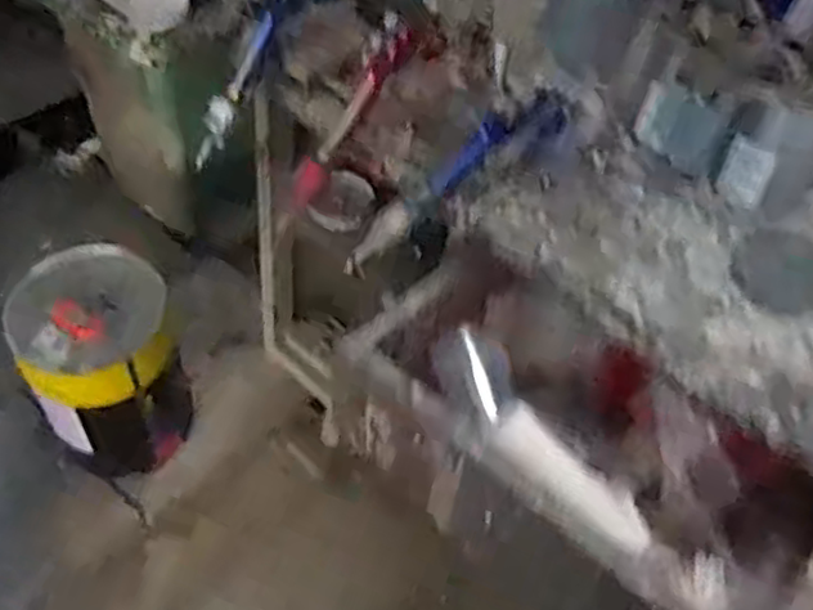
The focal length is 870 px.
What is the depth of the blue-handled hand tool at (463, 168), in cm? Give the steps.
Edge pixels: (347, 261), (569, 104)
True size across the line of sight: about 31.3 cm
Size in pixels = sqrt((569 - 347)^2 + (261 - 104)^2) = 272 px
Depth = focal length * true size / size in pixels = 870 * 31.3 / 272 = 100.1 cm
